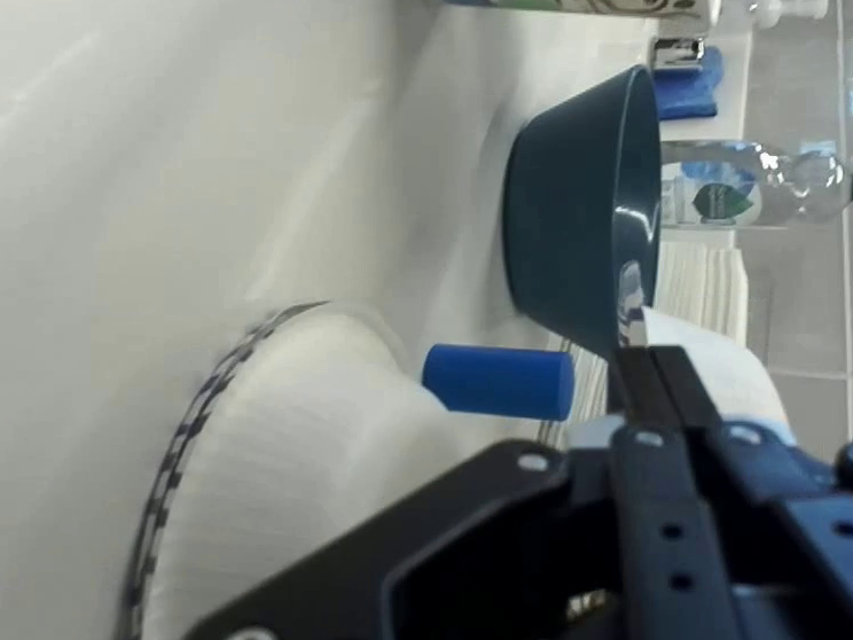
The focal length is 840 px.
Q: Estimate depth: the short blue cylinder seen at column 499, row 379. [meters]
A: 0.351 m.
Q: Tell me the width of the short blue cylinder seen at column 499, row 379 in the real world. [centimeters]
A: 2.8 cm.
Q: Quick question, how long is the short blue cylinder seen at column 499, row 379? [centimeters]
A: 6.5 cm.
